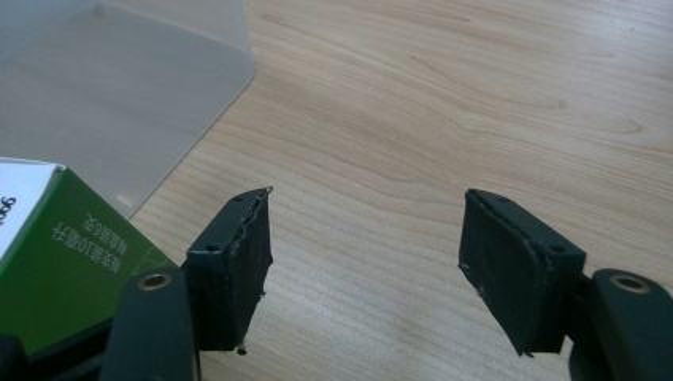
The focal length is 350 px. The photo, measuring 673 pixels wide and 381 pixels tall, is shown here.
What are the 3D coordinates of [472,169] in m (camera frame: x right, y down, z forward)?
(0.074, -0.012, 0.184)

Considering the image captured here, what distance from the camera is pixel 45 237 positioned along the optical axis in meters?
0.07

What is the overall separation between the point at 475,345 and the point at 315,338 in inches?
2.58

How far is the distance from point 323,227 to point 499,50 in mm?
178

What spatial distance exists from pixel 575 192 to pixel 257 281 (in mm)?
169

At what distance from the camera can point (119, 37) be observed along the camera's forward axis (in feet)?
0.80

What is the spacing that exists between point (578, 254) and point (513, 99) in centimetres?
17.2

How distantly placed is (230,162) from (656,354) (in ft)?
0.58

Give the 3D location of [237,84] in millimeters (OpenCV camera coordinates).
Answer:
(-61, -67, 216)

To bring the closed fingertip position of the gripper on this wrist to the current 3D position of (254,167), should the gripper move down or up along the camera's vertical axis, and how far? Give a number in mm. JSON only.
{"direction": "up", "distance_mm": 21}

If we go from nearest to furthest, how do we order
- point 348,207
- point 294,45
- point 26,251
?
point 26,251, point 348,207, point 294,45

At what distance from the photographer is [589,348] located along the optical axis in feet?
0.21

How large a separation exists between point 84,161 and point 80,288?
13.7 cm

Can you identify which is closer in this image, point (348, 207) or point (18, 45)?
point (348, 207)

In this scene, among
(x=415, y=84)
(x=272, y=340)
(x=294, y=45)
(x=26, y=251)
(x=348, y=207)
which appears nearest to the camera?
(x=26, y=251)

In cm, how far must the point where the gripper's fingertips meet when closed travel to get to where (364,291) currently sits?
5.3

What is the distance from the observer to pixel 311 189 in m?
0.18

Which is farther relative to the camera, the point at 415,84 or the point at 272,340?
the point at 415,84

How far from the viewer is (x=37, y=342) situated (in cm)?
6.5

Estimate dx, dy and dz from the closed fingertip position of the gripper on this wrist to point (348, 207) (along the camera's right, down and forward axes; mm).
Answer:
(-2, 0, 61)

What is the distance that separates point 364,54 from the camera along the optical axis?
9.18 inches

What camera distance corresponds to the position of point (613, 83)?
0.715 feet

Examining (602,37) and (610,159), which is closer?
(610,159)

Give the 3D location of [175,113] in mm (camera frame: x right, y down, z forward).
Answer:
(-95, -47, 205)

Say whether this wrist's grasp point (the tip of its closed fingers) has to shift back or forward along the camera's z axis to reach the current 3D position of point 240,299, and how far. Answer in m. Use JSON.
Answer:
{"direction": "back", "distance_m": 0.036}

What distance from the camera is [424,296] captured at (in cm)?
15.0

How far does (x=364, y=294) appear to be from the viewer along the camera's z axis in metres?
0.15
